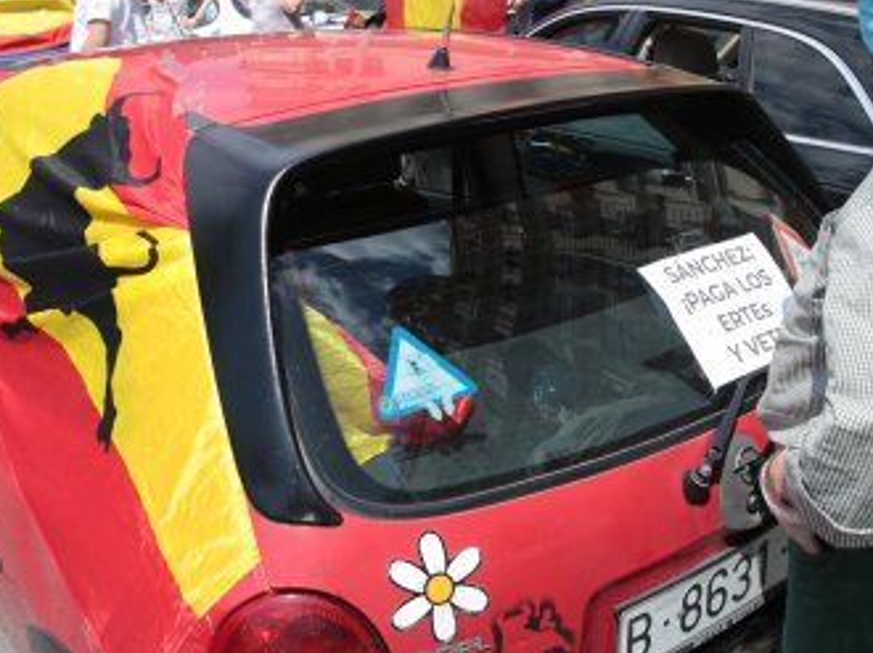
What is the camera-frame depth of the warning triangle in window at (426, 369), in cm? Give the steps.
Opposite edges: (382, 387), (478, 387)
Real size across the line of sight ≈ 15.9 cm
Apparent size = 478 - 382 = 96 px
Focal length ≈ 1130 px
Distance = focal length · real size / apparent size = 1130 · 15.9 / 96 = 187.2 cm
